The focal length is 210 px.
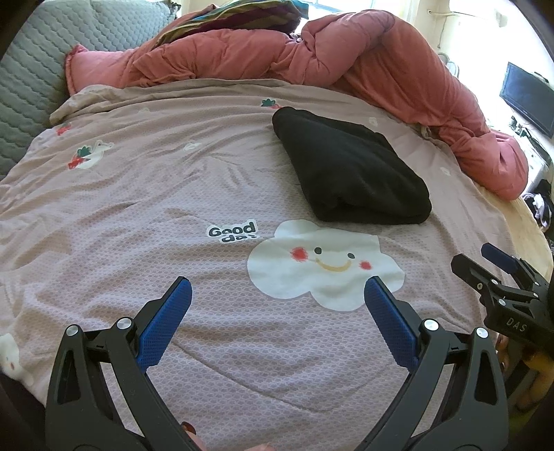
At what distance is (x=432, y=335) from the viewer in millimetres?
54

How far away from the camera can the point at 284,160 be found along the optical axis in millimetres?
311

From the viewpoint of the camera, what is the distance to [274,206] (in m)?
0.235

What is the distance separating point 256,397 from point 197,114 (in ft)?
1.478

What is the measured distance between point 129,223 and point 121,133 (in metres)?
0.258

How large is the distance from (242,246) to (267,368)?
0.104m

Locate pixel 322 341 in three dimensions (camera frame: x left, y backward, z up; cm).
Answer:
(-3.4, -13.9, -9.0)

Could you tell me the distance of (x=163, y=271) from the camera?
15.6 cm

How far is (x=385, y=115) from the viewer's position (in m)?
0.551

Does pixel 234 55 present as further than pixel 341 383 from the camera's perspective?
Yes

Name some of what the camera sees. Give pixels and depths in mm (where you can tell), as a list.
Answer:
- bunched pink duvet (346, 66): 485 mm
- dark screen (526, 97)
- black garment (350, 170): 206 mm
- striped cloth (242, 13)
- mauve bedsheet (145, 194): 225 mm
- grey quilted headboard (41, 52)

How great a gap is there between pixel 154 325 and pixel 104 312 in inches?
4.06

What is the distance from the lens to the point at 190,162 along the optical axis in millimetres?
283

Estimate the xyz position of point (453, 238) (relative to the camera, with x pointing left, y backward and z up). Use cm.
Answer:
(-25.5, -22.9, -2.5)

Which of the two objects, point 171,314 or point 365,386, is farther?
point 365,386

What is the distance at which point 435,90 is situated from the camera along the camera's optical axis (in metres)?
0.392

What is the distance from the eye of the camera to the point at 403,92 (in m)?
0.483

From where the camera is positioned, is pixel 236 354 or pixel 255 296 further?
pixel 255 296
